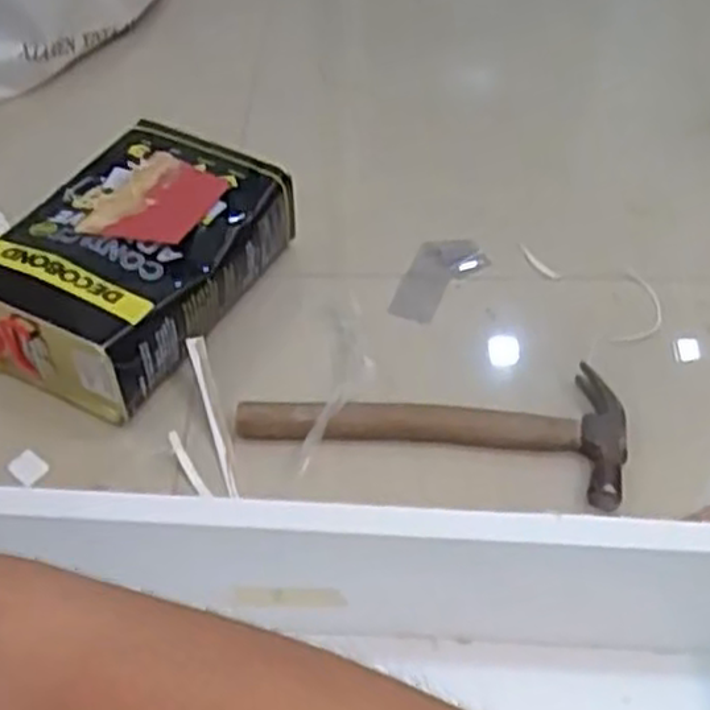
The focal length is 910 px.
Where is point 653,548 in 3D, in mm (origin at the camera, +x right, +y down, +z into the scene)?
(160, 103, 487)

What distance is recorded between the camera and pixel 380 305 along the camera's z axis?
0.782m

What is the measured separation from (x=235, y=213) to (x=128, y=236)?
8.9 cm

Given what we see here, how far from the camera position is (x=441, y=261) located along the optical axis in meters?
0.804

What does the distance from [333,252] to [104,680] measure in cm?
68.1

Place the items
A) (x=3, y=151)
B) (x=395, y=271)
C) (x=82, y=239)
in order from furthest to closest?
(x=3, y=151), (x=395, y=271), (x=82, y=239)

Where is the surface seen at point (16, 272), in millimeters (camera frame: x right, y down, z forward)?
(-254, -62, 683)

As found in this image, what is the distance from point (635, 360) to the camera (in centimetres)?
74.1

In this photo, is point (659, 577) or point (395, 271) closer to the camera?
point (659, 577)

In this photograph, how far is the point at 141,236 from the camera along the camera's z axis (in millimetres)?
715

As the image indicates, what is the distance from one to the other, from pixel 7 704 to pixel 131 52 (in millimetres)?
999

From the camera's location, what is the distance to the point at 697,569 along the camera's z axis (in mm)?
493

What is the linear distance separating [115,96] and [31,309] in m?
0.453

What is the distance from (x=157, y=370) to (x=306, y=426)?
12.5 cm

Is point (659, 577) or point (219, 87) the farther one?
point (219, 87)

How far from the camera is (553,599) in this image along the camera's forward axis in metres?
0.518

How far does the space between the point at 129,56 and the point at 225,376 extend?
497mm

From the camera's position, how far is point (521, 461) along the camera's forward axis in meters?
0.678

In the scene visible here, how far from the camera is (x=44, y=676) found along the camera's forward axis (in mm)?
166

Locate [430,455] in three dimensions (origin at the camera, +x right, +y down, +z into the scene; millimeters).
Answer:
(57, 76, 684)

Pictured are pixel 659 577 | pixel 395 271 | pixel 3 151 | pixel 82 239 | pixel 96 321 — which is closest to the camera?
pixel 659 577

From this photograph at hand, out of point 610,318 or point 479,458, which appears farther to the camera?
point 610,318

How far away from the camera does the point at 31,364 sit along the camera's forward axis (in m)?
0.700
